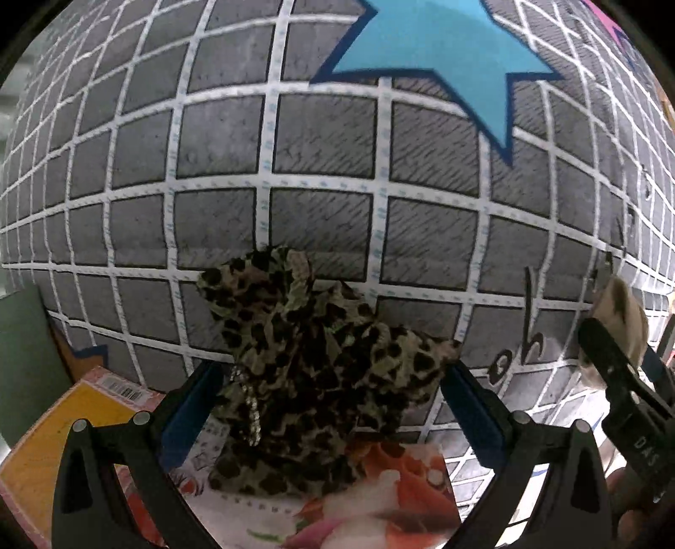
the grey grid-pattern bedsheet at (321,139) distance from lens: 9 cm
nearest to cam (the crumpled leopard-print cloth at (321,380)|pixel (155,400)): The crumpled leopard-print cloth at (321,380)
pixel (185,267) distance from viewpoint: 10 cm
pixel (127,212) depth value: 10 cm
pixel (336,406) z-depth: 10 cm
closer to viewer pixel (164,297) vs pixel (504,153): Pixel (504,153)
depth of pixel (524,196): 9 cm
